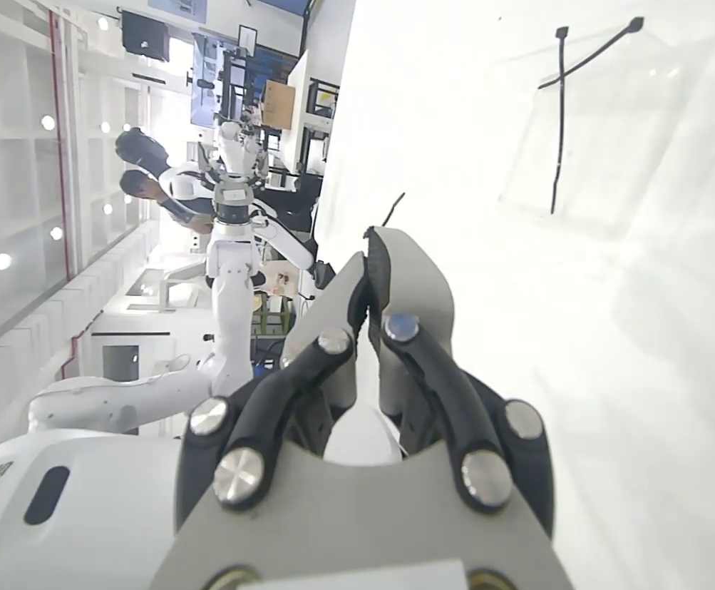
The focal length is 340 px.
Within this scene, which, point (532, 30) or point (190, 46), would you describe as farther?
point (190, 46)

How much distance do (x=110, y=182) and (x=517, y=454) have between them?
22.050 feet

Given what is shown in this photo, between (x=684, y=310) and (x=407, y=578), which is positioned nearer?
(x=407, y=578)

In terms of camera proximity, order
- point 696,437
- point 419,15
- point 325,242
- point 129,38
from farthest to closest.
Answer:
1. point 129,38
2. point 325,242
3. point 419,15
4. point 696,437

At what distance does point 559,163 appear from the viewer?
0.622ft

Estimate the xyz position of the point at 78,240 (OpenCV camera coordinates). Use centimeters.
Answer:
(-407.1, -85.0, 485.6)

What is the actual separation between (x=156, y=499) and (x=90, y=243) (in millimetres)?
6225

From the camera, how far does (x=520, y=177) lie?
220 millimetres

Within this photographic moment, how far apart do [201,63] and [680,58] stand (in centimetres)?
510.4

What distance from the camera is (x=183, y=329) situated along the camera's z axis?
533.7cm

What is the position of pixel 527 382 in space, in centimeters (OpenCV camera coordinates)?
(11.4, 5.6, 21.6)

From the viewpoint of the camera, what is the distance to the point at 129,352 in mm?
5245

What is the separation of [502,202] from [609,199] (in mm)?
78

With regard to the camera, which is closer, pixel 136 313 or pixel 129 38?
pixel 129 38

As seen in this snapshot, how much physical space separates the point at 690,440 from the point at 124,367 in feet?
21.038

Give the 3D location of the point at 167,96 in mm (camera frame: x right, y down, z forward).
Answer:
(-2705, -2874, 4426)

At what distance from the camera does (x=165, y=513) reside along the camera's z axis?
0.422 metres

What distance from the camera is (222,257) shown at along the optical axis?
66.5cm

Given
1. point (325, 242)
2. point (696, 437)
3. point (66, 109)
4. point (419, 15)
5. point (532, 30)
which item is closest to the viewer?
point (696, 437)

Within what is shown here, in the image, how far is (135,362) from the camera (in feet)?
17.422

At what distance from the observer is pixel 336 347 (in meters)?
0.084

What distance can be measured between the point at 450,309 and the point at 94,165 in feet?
21.906

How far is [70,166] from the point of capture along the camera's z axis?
4544 mm
